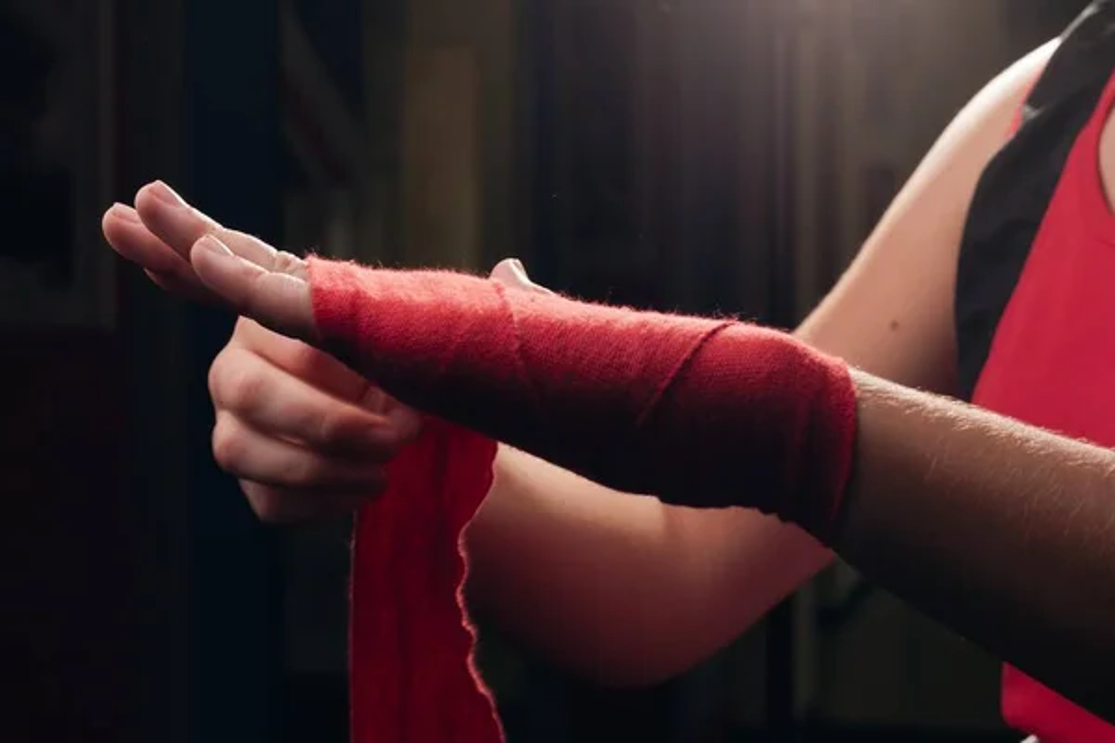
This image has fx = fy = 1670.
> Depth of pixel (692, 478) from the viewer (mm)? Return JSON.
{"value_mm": 612}
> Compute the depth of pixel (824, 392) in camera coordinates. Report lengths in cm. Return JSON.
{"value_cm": 60.8}
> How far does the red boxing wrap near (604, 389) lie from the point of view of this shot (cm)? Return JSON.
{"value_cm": 59.7}
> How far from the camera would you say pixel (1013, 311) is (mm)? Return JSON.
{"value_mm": 810}
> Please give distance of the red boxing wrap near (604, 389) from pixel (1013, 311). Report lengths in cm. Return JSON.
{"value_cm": 29.7}
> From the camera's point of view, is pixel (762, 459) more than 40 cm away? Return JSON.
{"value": true}
